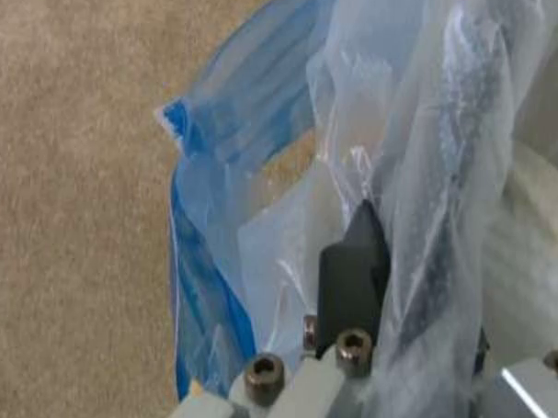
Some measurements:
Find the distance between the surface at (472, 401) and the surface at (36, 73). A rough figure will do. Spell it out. five hundred seventy-one millimetres
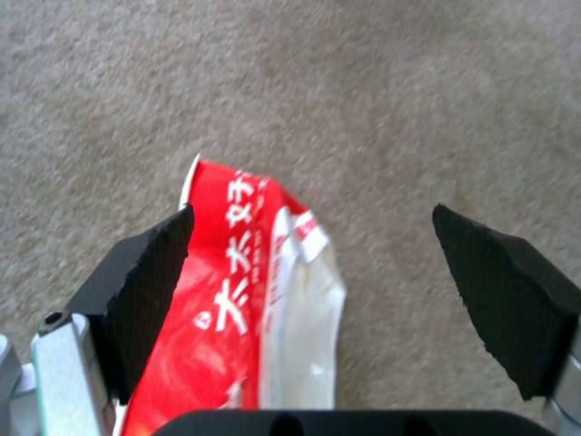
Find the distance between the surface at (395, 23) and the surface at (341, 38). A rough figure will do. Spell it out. fifty-nine millimetres
